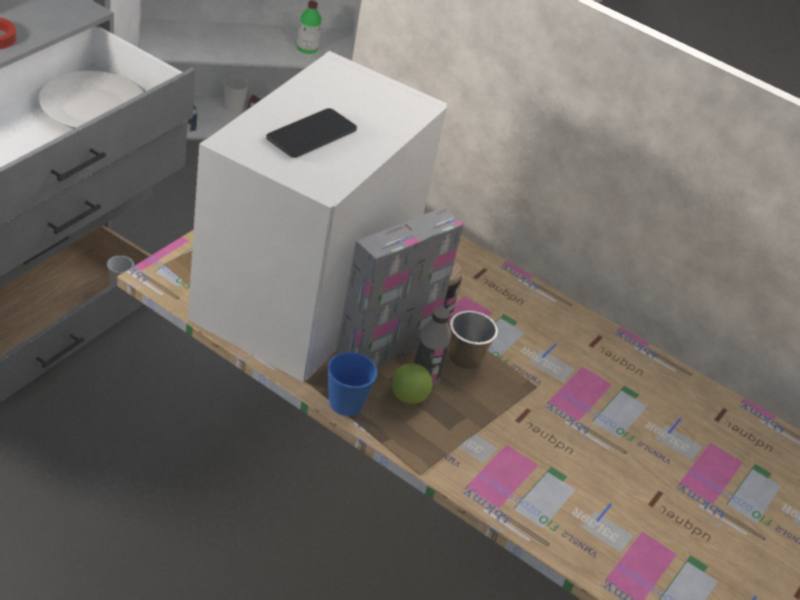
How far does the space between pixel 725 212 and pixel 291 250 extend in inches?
33.27

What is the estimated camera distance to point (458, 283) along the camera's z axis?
2378 mm

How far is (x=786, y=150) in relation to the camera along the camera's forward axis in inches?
86.85

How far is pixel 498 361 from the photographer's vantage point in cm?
236.2

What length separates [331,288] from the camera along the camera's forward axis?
7.017ft

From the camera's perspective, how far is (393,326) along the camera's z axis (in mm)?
2244

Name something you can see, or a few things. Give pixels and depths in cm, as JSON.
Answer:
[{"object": "phone", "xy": [311, 132], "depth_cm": 210.9}]

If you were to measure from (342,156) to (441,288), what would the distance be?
0.34m

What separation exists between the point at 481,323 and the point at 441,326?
0.17 metres

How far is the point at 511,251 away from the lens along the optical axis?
2706mm

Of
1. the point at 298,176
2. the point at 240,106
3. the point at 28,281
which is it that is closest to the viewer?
the point at 298,176

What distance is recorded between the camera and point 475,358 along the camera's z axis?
7.573 feet

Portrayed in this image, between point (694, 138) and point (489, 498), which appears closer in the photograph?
point (489, 498)

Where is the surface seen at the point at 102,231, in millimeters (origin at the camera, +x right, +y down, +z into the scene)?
(-796, -183, 3313)

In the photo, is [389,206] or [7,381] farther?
[7,381]

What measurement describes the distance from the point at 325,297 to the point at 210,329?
0.913ft

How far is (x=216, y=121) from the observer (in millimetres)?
3950

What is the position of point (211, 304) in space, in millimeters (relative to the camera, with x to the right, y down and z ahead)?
(-342, 8, 2250)
